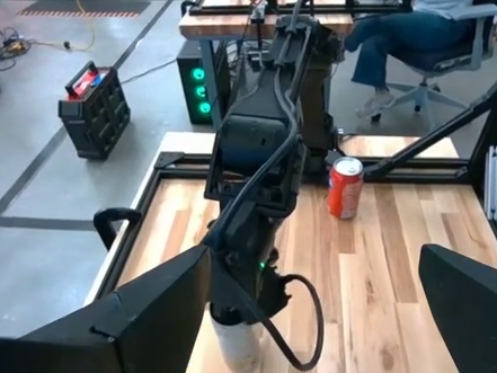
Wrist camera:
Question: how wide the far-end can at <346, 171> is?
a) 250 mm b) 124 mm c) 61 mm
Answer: c

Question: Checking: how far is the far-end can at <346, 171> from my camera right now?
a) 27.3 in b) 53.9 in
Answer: a

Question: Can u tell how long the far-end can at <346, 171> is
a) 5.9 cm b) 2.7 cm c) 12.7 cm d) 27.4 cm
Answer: c

